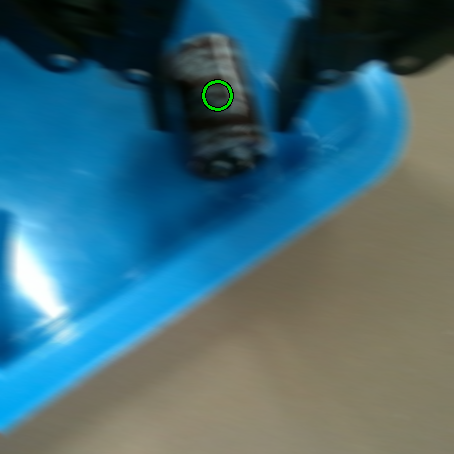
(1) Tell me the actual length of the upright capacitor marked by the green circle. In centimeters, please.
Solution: Roughly 5.2 cm.
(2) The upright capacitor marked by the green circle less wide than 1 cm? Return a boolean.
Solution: False
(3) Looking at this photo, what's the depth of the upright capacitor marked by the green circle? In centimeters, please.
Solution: Roughly 13.9 cm.
